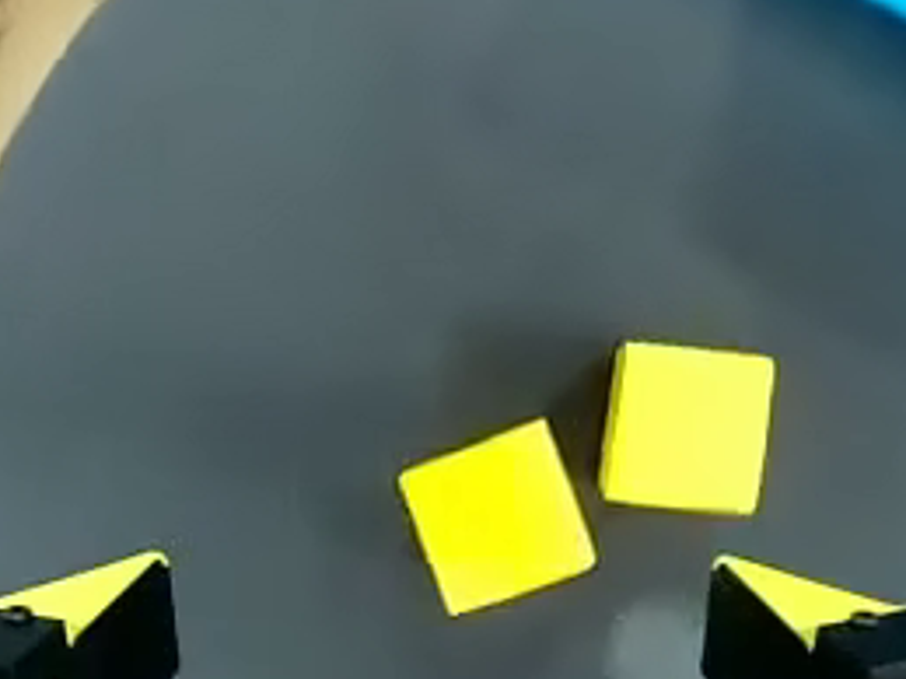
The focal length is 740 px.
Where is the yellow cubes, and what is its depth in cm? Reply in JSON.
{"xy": [498, 519], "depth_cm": 13.6}
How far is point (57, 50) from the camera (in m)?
1.093
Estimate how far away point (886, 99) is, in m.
0.165
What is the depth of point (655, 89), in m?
0.176
